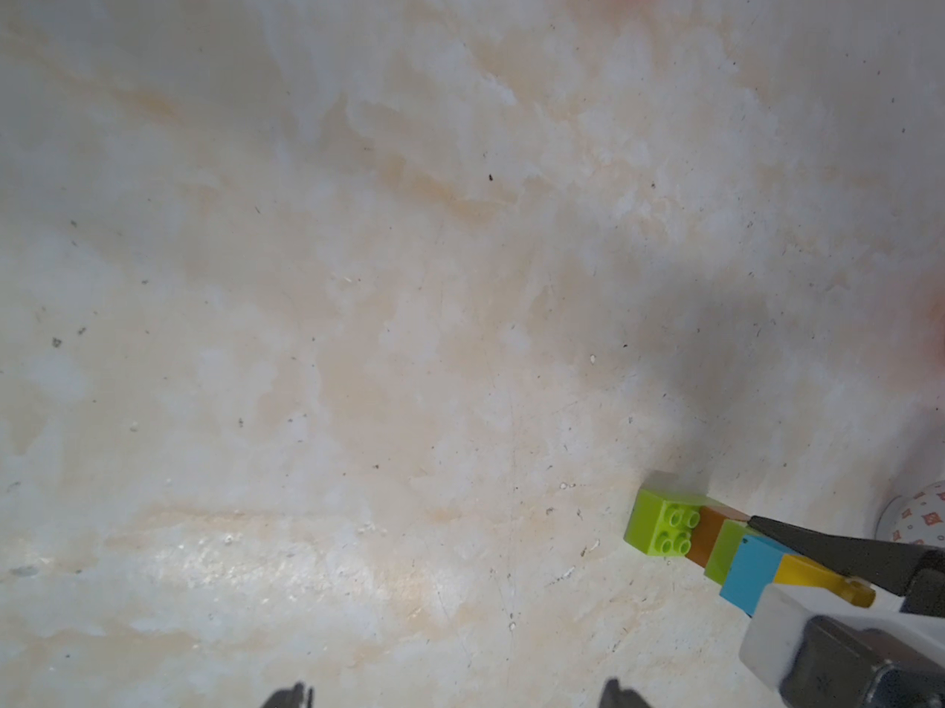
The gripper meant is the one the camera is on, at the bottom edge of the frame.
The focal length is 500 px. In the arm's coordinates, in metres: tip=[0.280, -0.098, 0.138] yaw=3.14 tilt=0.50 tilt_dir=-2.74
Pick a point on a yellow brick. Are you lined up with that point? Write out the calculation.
Yellow brick: at (810, 571)
Spot straight below the gripper: (300, 471)
Offset right in the picture: about 0.193 m
Offset up in the picture: about -0.045 m
Picture right, in the arm's axes = (cos(yaw), sin(yaw)) = (cos(3.14), sin(3.14)) = (-1.000, 0.002)
Picture up, in the arm's axes = (-sin(yaw), cos(yaw)) = (-0.002, -1.000)
Move = offset right * picture right + offset up * picture up = 0.193 * (-1.000, 0.002) + (-0.045) * (-0.002, -1.000) = (-0.193, 0.045) m
Goal = tip + move = (0.280, -0.098) + (-0.193, 0.045) = (0.087, -0.053) m
Length of the move = sqrt((-0.193)^2 + 0.045^2) = 0.198 m
Lined up (within 0.02 m)? 0.198 >= 0.02, so no
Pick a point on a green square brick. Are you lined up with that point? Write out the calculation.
Green square brick: at (722, 553)
Spot straight below the gripper: (300, 471)
Offset right in the picture: about 0.203 m
Offset up in the picture: about -0.063 m
Picture right, in the arm's axes = (cos(yaw), sin(yaw)) = (cos(3.14), sin(3.14)) = (-1.000, 0.002)
Picture up, in the arm's axes = (-sin(yaw), cos(yaw)) = (-0.002, -1.000)
Move = offset right * picture right + offset up * picture up = 0.203 * (-1.000, 0.002) + (-0.063) * (-0.002, -1.000) = (-0.203, 0.063) m
Goal = tip + move = (0.280, -0.098) + (-0.203, 0.063) = (0.077, -0.035) m
Length of the move = sqrt((-0.203)^2 + 0.063^2) = 0.213 m
Lined up (within 0.02 m)? 0.213 >= 0.02, so no
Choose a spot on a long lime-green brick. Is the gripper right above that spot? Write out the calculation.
Long lime-green brick: at (663, 527)
Spot straight below the gripper: (300, 471)
Offset right in the picture: about 0.191 m
Offset up in the picture: about -0.059 m
Picture right, in the arm's axes = (cos(yaw), sin(yaw)) = (cos(3.14), sin(3.14)) = (-1.000, 0.002)
Picture up, in the arm's axes = (-sin(yaw), cos(yaw)) = (-0.002, -1.000)
Move = offset right * picture right + offset up * picture up = 0.191 * (-1.000, 0.002) + (-0.059) * (-0.002, -1.000) = (-0.191, 0.059) m
Goal = tip + move = (0.280, -0.098) + (-0.191, 0.059) = (0.089, -0.039) m
Length of the move = sqrt((-0.191)^2 + 0.059^2) = 0.200 m
Lined up (within 0.02 m)? 0.200 >= 0.02, so no
